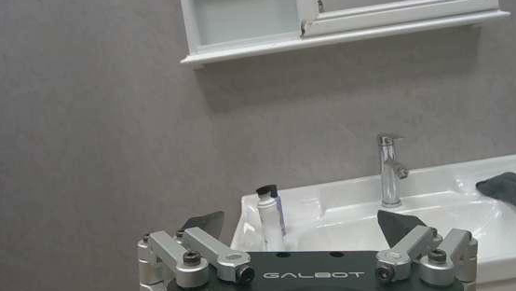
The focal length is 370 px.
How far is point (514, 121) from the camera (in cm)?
102.4
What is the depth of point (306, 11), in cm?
86.9
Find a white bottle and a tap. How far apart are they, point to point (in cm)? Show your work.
White bottle: pixel (267, 204), depth ≈ 73.2 cm
Tap: pixel (394, 170), depth ≈ 86.3 cm
Difference in the image plane ≈ 29.8 cm
Depth difference = 86.3 - 73.2 = 13.1 cm
Straight-line distance = √(difference in the image plane² + depth difference²) = √(29.8² + 13.1²) = 32.6 cm
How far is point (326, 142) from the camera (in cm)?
101.9
